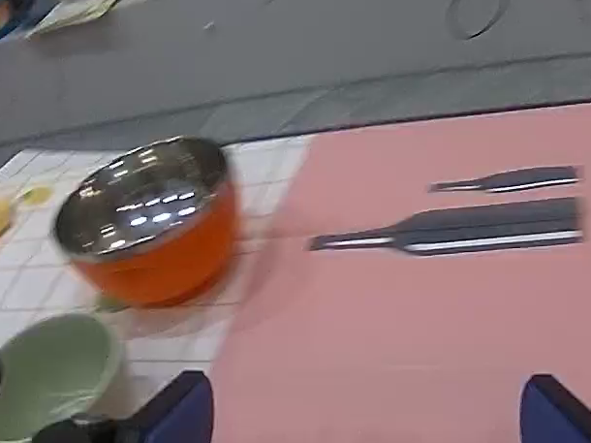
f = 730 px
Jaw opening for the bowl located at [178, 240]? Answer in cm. About 10.6 centimetres
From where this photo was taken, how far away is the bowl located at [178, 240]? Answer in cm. About 40.1 centimetres
